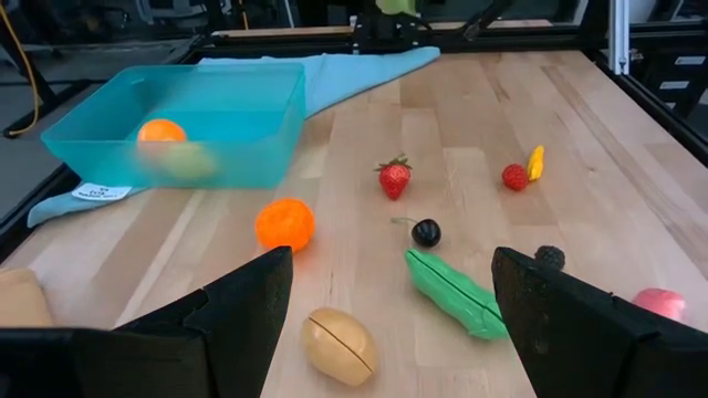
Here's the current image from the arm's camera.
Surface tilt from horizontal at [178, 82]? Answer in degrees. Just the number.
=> 81
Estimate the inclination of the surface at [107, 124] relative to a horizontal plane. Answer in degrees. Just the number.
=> 86
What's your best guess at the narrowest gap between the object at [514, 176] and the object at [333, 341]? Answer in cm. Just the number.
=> 22.4
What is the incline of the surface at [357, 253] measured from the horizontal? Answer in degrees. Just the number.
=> 0
